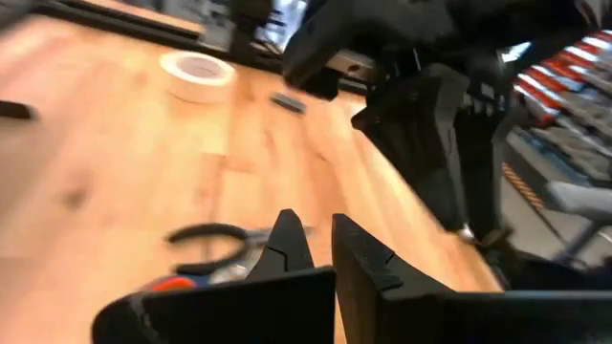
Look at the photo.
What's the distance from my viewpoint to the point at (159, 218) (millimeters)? 319 mm.
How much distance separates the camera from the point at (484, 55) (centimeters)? 18.1 cm.
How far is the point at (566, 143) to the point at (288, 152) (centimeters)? 354.7 cm.
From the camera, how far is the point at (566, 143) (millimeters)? 2958 mm.
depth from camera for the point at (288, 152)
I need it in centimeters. 47.6 cm.
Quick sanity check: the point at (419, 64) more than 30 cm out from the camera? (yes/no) No.
